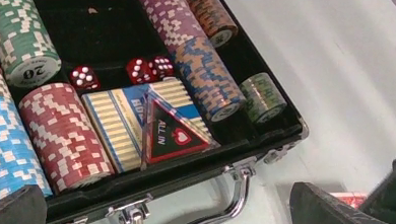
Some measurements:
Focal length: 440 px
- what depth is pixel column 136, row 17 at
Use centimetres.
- 40.3 cm
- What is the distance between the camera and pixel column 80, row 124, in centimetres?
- 27.3 cm
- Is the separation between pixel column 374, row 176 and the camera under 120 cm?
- Yes
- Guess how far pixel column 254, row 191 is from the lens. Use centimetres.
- 38.0 cm
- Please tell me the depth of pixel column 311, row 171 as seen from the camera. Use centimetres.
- 43.2 cm
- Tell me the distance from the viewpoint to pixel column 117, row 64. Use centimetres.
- 35.8 cm
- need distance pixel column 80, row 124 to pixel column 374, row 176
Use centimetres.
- 34.1 cm
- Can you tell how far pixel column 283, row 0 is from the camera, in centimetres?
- 59.7 cm
